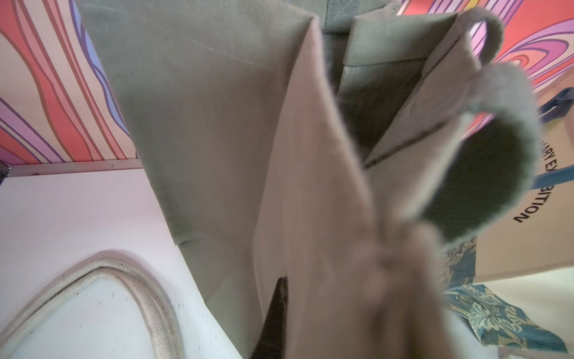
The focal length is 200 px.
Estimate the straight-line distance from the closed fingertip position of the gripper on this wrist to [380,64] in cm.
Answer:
11.6

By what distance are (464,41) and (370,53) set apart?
0.121ft

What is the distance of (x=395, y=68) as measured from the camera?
0.349ft

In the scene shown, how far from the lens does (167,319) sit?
0.25 meters

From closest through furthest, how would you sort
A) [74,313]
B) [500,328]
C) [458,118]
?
[458,118] < [74,313] < [500,328]

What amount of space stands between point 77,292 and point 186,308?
13.0 cm

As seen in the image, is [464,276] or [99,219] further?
[99,219]

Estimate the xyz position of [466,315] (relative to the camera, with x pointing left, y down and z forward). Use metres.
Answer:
(-0.275, 0.201, 0.310)

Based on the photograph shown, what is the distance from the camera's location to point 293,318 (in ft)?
0.23

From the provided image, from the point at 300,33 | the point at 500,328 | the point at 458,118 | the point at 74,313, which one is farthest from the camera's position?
the point at 500,328

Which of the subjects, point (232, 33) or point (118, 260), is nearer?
point (232, 33)

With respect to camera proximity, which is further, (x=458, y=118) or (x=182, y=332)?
(x=182, y=332)

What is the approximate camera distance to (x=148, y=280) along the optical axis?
0.870 feet

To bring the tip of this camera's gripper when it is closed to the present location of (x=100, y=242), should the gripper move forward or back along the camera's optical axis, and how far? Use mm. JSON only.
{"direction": "forward", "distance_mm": 183}

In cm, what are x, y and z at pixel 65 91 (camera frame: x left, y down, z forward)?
(29.3, -10.4, 26.3)

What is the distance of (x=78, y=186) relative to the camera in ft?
1.03

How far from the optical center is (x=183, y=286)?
27.1 cm

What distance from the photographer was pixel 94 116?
0.969 ft

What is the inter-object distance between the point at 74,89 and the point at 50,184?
0.494 ft

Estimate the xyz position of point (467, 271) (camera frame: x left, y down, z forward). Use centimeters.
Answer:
(-23.7, 11.7, 26.5)

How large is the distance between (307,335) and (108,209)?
1.207 ft

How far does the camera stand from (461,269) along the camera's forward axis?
0.895ft

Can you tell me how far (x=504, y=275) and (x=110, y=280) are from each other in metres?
0.48

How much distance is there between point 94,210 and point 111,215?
0.080 feet

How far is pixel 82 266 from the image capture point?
0.842ft

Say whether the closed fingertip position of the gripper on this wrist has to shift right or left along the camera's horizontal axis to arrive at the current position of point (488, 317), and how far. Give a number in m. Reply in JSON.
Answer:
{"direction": "right", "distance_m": 0.289}

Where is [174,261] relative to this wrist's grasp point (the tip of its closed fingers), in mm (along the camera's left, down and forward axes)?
(162, 63, 188)
